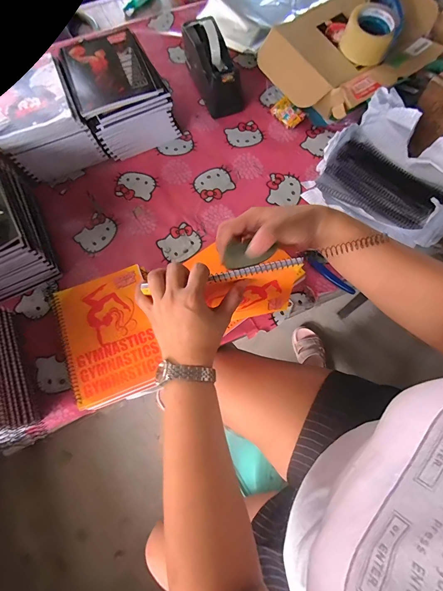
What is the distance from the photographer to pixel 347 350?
3.924 feet

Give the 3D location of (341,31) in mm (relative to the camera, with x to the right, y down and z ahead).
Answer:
(256, -565, 631)

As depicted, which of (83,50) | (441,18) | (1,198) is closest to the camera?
(1,198)

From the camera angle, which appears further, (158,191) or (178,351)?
(158,191)

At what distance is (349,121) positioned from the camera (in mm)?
635

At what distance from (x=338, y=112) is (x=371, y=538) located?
683mm

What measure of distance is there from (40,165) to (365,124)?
657mm

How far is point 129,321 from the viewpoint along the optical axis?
0.486 m

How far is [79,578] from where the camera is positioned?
0.956 metres

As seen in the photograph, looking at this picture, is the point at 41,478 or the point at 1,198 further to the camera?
the point at 41,478

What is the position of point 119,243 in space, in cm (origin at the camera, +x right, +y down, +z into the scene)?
(-19.7, -10.1, 57.3)

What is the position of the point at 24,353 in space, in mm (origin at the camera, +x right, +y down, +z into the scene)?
(-321, 95, 481)

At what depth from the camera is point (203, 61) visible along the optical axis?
2.081 ft

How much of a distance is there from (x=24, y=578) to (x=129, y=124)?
1.387 metres

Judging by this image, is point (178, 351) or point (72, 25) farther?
point (72, 25)

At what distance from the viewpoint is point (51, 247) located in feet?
1.789

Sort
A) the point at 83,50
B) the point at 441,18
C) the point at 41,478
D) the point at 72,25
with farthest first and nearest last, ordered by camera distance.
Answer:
the point at 72,25
the point at 41,478
the point at 441,18
the point at 83,50

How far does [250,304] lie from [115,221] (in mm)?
335

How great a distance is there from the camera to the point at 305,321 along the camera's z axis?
49.11 inches

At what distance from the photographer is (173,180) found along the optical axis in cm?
62.1

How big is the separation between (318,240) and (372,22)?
57.3 cm

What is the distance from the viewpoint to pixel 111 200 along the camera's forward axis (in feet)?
1.976

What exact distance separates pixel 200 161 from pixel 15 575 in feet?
4.518
